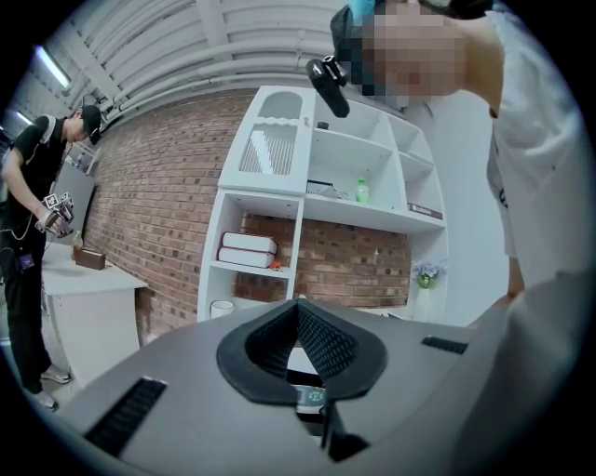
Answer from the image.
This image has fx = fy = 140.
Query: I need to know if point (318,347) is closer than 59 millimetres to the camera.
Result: no
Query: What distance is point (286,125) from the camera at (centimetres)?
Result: Estimated at 48.9 centimetres.
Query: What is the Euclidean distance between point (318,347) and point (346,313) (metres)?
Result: My estimate is 0.030 metres.
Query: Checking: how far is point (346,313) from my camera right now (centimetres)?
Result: Point (346,313) sits about 7.9 centimetres away.
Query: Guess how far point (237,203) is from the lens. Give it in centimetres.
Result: About 52.9 centimetres.
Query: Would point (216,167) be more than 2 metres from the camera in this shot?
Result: no
